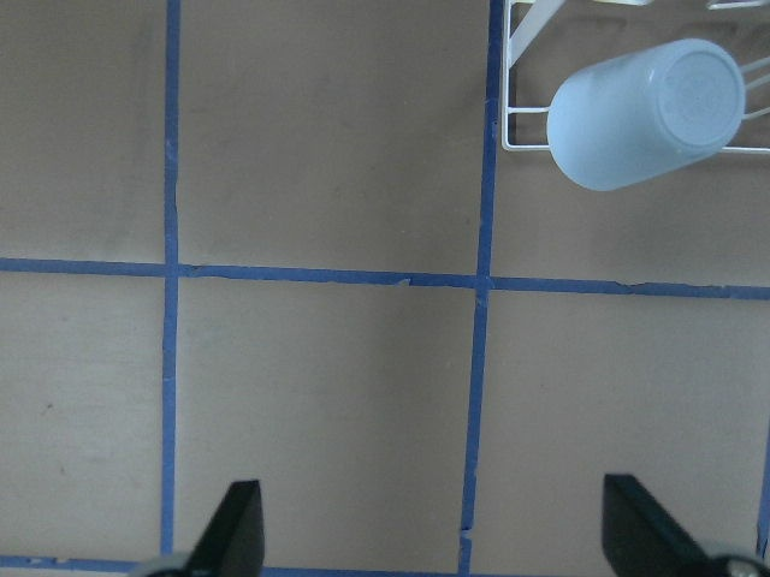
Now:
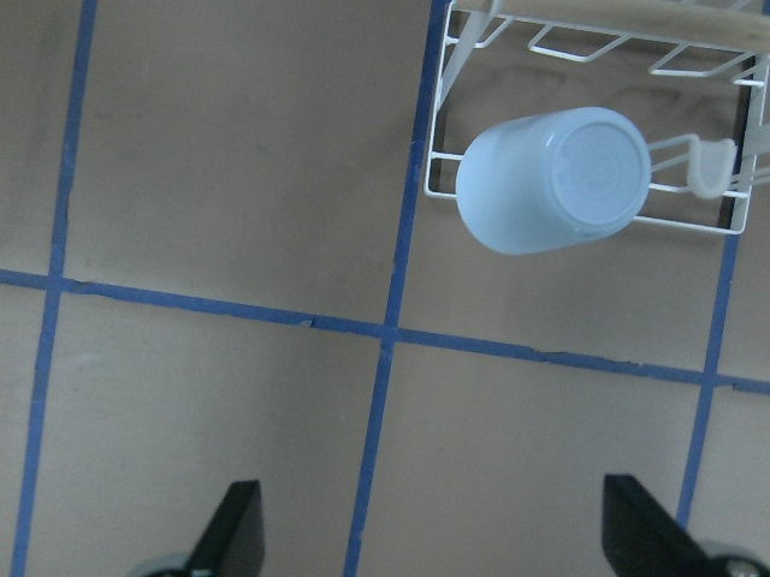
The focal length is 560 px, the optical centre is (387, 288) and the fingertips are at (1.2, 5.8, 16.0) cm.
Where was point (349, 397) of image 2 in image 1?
[451, 346]
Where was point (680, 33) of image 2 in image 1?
out of view
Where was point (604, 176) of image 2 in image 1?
[705, 100]
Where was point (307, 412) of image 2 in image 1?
[414, 364]
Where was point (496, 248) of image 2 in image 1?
[590, 186]
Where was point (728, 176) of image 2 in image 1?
out of view
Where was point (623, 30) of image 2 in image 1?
out of view
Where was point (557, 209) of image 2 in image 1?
[666, 135]
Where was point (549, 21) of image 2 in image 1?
out of view
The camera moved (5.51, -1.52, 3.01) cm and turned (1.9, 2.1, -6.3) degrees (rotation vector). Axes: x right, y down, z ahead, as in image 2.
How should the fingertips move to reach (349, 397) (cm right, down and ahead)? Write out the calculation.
In image 1: (451, 346)
Lens distortion: small
With the camera's turn undone = (451, 346) rotated by (-1.9, -2.1, 6.3) degrees = (423, 370)
Shift in x = 423 - 349 = 74 px
Pixels from centre = 423 - 387 = 36 px
Depth = (focal length * move right - pixels from centre * move ahead) / shift = (560 * 5.51 - 36 * 3.01) / 74 = (3085.6 - 108.36) / 74 = 2977.24 / 74 = 40.2 cm
Right of the camera = (x - centre x) * depth / focal length = (349 - 387) * 40.2 / 560 = -2.7 cm
Down from the camera = (y - centre y) * depth / focal length = (397 - 288) * 40.2 / 560 = 7.8 cm
Offset = (right, down, depth) - fingertips = (-2.7, 7.8, 40.2) - (1.2, 5.8, 16.0) = (-3.9, 2.0, 24.2) cm
If I closed now, would that point be between the fingertips? no
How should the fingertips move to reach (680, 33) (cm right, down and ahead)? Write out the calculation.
In image 1: out of view, so can't triangulate
Depth by eye ~ 22.4 cm
Right of the camera = (x - centre x) * depth / focal length = (680 - 387) * 22.4 / 560 = 11.7 cm
Down from the camera = (y - centre y) * depth / focal length = (33 - 288) * 22.4 / 560 = -10.2 cm
Offset = (right, down, depth) - fingertips = (11.7, -10.2, 22.4) - (1.2, 5.8, 16.0) = (10.5, -16.0, 6.4) cm
If I closed now, would that point be between the fingertips? no
